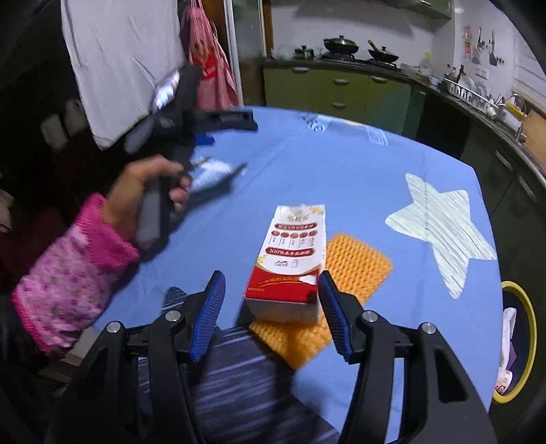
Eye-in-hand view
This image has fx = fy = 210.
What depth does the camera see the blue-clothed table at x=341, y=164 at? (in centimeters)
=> Roughly 35.0 centimeters from the viewpoint.
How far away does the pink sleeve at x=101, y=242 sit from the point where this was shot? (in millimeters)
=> Estimated at 176 millimeters.
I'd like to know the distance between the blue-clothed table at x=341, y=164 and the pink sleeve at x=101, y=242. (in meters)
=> 0.380 meters or so.
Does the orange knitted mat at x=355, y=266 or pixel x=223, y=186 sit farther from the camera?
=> Pixel x=223, y=186 is further.
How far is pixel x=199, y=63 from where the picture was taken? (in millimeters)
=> 919 millimeters, roughly.
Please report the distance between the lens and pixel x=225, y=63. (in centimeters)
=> Close to 97.6 centimeters.
